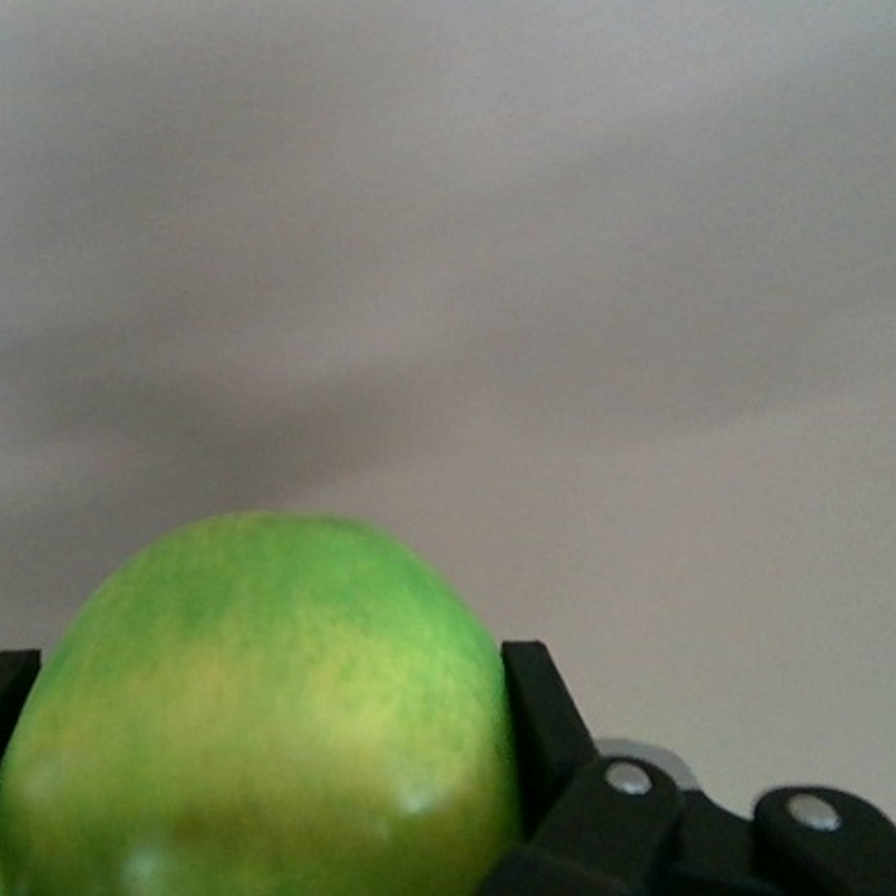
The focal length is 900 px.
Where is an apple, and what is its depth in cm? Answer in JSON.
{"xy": [269, 711], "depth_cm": 11.2}
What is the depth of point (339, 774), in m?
0.109
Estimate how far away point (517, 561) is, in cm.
30.5
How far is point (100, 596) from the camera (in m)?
0.135
